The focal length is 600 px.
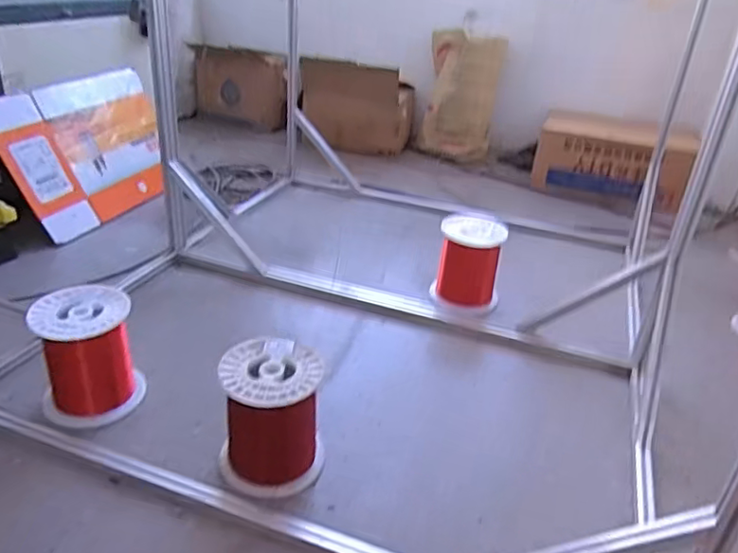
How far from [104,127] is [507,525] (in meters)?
1.885

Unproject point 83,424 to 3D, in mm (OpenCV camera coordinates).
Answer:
(-607, 316, 1282)

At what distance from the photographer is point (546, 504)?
1.194 m

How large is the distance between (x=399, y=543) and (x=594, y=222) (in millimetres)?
1943

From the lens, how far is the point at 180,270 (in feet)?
6.402

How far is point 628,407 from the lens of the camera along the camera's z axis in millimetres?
1432

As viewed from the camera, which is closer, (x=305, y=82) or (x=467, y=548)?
(x=467, y=548)

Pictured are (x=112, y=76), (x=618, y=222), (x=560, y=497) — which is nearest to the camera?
(x=560, y=497)

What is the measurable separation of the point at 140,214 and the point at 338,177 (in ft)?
2.603

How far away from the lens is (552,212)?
105.98 inches

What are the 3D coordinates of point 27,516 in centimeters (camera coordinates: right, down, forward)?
(-60.4, 42.4, 106.3)

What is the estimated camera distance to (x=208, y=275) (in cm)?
191.0

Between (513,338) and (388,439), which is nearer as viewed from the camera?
(388,439)

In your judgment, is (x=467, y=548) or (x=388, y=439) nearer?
(x=467, y=548)

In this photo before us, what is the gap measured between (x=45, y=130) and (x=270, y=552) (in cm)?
158.1

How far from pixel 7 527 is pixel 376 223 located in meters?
1.453

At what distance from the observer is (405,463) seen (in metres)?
1.288

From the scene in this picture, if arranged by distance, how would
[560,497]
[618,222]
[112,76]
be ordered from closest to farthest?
[560,497], [112,76], [618,222]

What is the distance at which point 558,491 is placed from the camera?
122.0cm

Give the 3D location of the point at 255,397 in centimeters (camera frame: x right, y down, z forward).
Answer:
(-20.2, 21.5, 107.1)

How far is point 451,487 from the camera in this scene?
4.065 ft

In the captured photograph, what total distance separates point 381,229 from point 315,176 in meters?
0.531

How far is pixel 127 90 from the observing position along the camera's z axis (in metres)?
2.267
